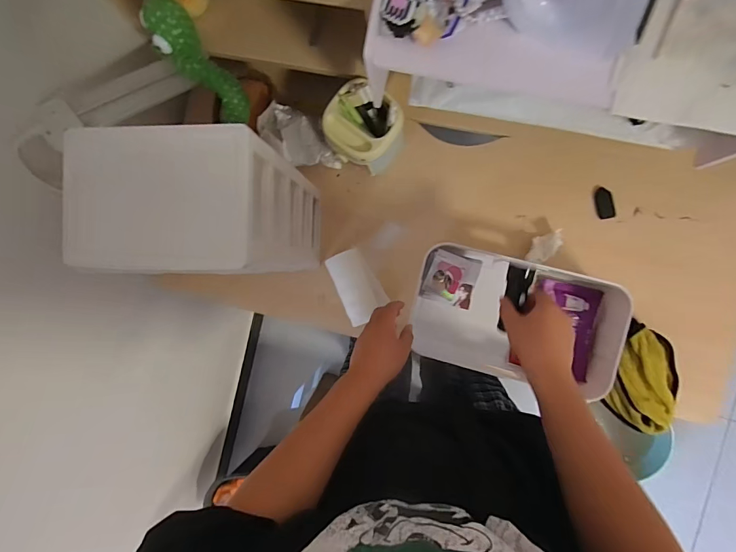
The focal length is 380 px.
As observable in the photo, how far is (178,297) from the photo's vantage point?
84.4 cm

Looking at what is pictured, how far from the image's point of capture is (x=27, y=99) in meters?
0.442

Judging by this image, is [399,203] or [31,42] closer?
[31,42]

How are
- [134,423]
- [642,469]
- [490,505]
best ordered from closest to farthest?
[490,505], [134,423], [642,469]

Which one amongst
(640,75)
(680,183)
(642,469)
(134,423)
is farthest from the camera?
(642,469)

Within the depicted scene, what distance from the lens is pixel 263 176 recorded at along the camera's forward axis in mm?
423

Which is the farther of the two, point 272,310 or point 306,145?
point 272,310

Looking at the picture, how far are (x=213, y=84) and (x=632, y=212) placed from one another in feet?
2.182

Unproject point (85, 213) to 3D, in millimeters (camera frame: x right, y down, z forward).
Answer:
(-290, -64, 387)

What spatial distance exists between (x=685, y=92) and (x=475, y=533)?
41.4 cm

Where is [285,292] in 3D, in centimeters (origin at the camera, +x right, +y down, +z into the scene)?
(-30.4, 5.9, 139.9)

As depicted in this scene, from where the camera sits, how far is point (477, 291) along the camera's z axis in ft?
2.104

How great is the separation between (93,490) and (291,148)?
794mm

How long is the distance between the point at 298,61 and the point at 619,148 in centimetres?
51.8

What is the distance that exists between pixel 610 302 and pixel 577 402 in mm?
261

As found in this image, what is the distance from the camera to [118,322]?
2.282 feet

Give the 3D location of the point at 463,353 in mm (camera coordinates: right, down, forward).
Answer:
(158, 129, 635)

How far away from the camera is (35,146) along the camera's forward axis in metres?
0.457

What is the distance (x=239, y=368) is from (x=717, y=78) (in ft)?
4.223

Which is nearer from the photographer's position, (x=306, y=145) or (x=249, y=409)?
(x=306, y=145)

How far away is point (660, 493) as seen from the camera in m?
1.359

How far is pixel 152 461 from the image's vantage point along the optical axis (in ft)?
3.093

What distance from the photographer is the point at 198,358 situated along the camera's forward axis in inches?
39.81
